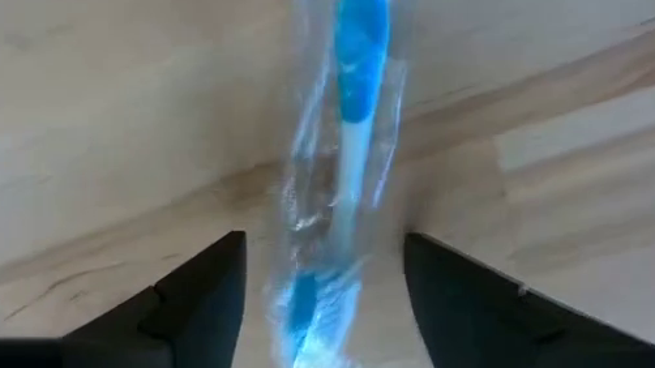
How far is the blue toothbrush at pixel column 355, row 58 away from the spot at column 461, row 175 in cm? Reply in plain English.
The spot at column 461, row 175 lies at a distance from the blue toothbrush at pixel column 355, row 58 of about 3.9 cm.
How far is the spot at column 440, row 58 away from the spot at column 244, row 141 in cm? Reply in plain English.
The spot at column 244, row 141 lies at a distance from the spot at column 440, row 58 of about 5.2 cm.
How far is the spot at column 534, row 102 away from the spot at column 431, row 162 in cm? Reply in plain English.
The spot at column 431, row 162 lies at a distance from the spot at column 534, row 102 of about 2.7 cm.
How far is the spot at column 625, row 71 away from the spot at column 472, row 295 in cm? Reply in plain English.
The spot at column 472, row 295 lies at a distance from the spot at column 625, row 71 of about 6.2 cm.
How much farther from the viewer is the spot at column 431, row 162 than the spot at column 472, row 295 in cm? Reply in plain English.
From the viewpoint, the spot at column 431, row 162 is farther than the spot at column 472, row 295 by approximately 3.0 cm.
